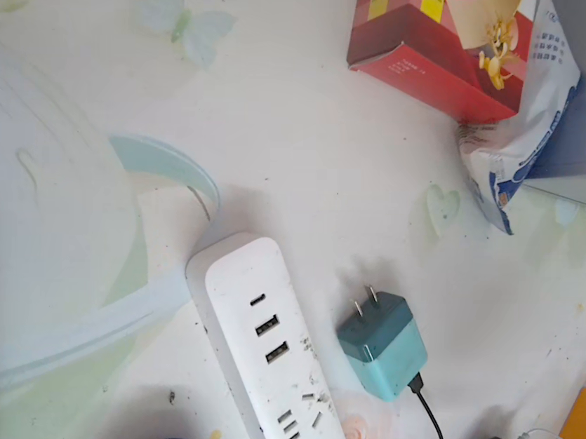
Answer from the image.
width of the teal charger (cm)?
The teal charger: about 4.4 cm.
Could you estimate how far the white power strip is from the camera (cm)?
It's 21.3 cm away.
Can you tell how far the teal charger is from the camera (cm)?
It's roughly 26.8 cm from the lens.
